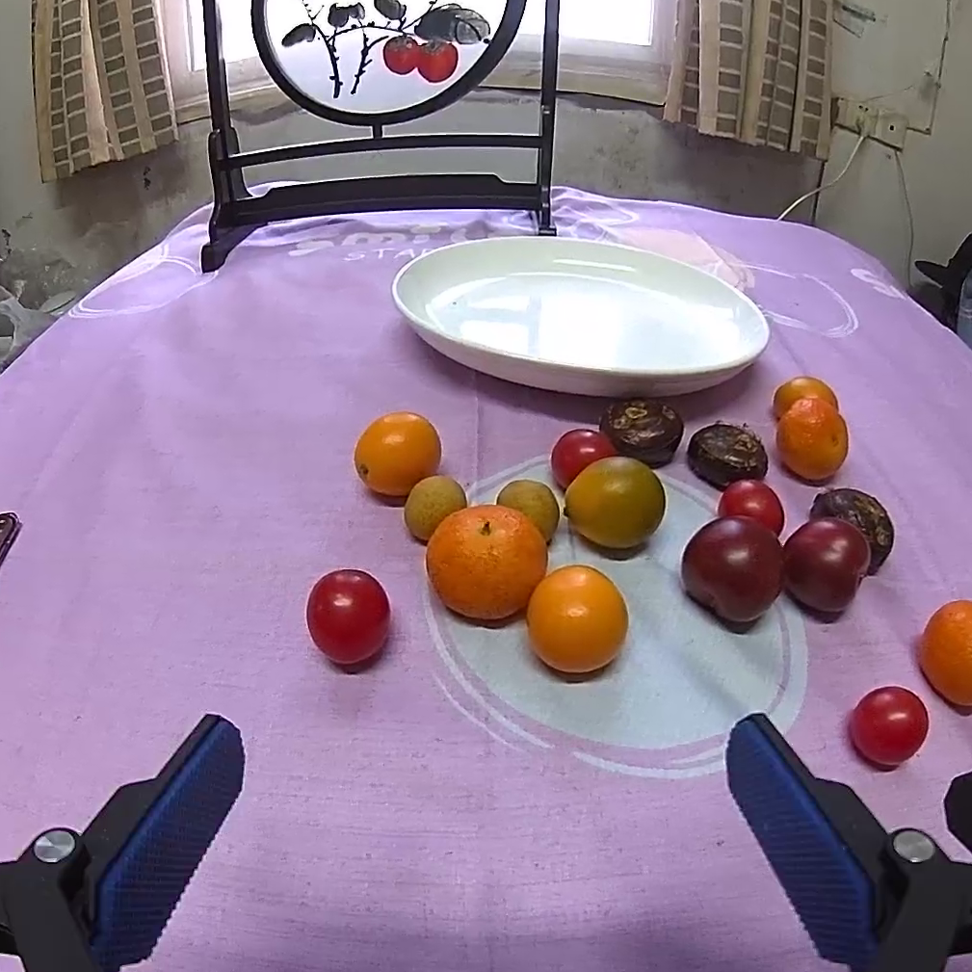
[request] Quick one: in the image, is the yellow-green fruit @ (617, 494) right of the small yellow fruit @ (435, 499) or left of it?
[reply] right
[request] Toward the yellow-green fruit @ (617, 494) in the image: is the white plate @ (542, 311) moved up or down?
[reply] down
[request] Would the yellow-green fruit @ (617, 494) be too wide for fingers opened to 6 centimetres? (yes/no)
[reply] No.
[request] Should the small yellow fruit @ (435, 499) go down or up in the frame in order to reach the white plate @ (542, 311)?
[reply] up
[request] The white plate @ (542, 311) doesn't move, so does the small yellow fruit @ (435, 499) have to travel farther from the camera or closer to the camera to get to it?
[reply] farther
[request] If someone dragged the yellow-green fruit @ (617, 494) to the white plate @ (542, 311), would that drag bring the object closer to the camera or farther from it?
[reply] farther
